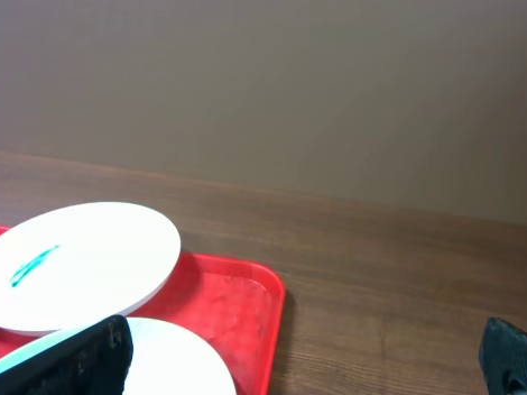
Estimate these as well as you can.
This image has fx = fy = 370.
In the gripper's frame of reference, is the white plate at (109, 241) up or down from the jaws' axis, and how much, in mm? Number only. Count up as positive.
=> -144
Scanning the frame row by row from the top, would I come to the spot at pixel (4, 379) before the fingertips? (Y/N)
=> N.
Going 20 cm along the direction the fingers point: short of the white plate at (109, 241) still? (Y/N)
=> Y.
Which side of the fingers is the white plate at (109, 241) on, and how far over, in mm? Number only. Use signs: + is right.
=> -228
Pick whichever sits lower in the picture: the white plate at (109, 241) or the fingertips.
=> The fingertips.
